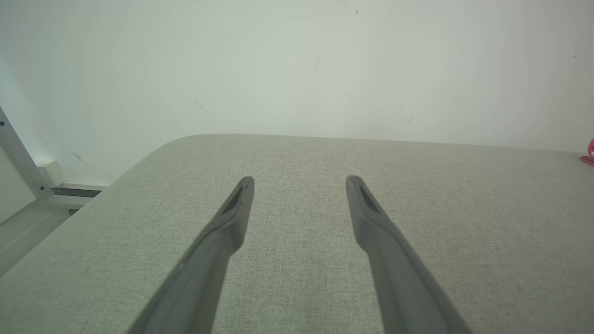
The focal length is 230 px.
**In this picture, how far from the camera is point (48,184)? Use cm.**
around 73.1 centimeters

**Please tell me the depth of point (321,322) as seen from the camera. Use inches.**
around 6.9 inches

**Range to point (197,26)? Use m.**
around 0.533 meters

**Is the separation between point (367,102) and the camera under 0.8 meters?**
yes

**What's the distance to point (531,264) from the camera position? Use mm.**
around 212 millimeters

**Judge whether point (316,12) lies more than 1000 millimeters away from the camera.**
no

